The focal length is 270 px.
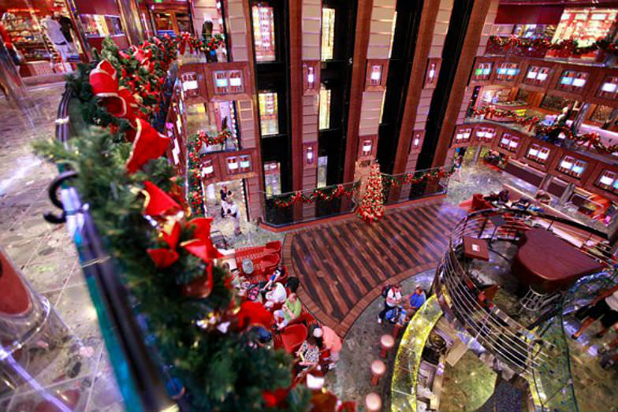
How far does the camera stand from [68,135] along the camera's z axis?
200cm

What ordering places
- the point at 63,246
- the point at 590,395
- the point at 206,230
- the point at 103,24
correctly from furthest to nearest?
the point at 103,24 → the point at 590,395 → the point at 63,246 → the point at 206,230

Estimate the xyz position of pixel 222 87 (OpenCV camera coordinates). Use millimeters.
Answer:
(-2921, -4028, 9172)

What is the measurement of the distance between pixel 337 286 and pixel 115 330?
859 centimetres

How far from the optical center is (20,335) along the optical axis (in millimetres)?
3105

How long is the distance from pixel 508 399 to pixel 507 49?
15.0 metres

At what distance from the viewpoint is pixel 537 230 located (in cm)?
768

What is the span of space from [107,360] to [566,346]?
7.35 meters

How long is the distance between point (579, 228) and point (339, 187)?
26.7ft

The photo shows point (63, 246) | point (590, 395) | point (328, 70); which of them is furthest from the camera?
point (328, 70)

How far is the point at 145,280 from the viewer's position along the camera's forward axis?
1.55 m

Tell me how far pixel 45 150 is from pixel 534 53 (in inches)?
747

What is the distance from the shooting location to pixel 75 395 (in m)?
3.12

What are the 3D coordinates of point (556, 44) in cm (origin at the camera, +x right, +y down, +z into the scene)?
(1165, -762, 1277)

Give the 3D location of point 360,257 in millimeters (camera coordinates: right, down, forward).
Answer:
(2015, 2000, 10578)

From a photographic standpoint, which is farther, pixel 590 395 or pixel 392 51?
pixel 392 51

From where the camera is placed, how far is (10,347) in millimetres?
3035

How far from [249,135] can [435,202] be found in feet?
32.5

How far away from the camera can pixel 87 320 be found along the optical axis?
349 centimetres

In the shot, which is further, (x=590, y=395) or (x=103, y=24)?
(x=103, y=24)

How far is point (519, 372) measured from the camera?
5703 millimetres

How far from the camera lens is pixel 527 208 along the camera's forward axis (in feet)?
41.3

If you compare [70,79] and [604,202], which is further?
[604,202]
